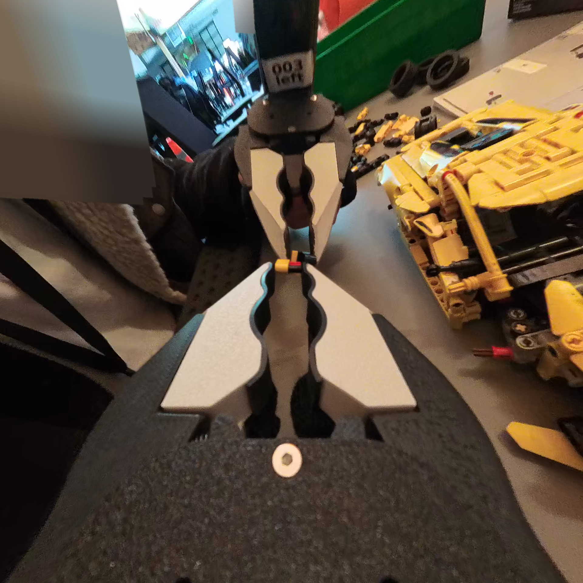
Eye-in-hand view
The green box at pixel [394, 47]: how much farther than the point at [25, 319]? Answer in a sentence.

The green box at pixel [394, 47] is farther by 21.2 cm.

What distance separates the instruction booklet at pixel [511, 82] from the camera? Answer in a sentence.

It's about 28.3 cm away.

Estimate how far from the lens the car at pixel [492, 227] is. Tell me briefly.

Close to 15.3 cm.

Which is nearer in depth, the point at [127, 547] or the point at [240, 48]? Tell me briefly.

The point at [127, 547], I think.

